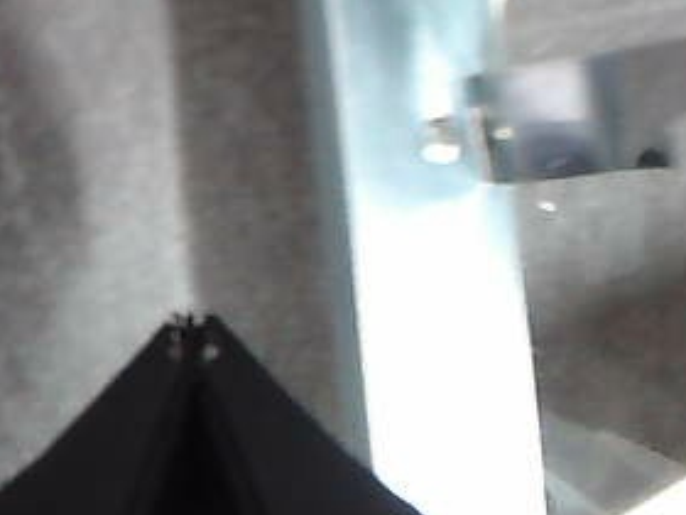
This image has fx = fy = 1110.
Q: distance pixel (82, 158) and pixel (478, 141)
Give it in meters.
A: I get 0.056 meters.
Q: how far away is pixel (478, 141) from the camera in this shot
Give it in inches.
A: It's about 5.8 inches away.
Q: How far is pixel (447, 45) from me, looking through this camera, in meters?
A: Around 0.147 meters.
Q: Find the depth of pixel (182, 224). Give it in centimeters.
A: 16.9 centimeters, roughly.
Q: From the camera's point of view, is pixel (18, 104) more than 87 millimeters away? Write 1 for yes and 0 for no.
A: 1
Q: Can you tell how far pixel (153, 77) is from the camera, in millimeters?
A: Approximately 162 millimeters.
